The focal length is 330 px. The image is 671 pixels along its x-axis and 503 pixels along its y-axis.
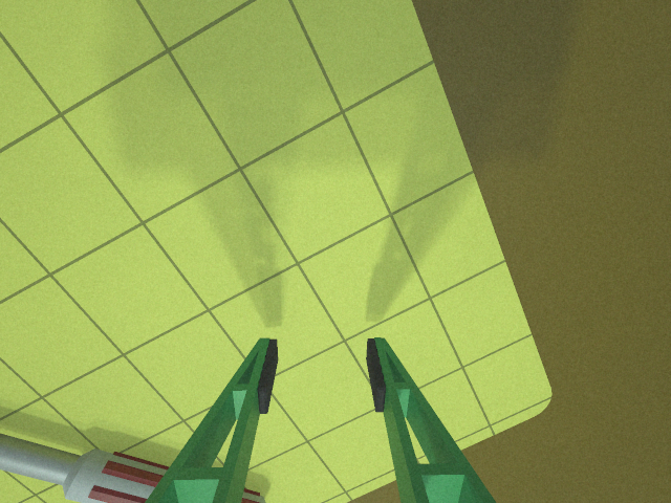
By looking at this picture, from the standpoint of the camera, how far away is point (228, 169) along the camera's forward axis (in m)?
0.102

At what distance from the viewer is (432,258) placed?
117 mm

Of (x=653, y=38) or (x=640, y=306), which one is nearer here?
(x=653, y=38)

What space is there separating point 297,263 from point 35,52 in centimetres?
9.2

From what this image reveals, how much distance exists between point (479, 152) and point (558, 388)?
0.365ft

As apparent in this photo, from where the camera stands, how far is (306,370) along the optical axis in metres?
0.128

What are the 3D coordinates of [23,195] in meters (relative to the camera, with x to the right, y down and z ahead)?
(-0.094, -0.017, 0.099)

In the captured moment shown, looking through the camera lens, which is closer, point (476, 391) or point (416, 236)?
point (416, 236)

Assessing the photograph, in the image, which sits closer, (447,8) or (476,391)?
(447,8)

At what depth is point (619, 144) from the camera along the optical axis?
0.111 m

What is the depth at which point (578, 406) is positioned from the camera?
14.8 centimetres

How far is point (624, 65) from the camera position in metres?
0.104

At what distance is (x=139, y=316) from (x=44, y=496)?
97 millimetres

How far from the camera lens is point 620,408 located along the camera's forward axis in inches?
5.93

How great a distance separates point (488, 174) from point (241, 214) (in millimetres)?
83

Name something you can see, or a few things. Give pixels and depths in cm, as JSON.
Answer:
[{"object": "screwdriver", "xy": [89, 472], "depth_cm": 11.9}]

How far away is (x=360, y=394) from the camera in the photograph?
0.134 m

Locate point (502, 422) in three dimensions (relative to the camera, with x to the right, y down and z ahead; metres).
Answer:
(0.074, 0.076, 0.145)
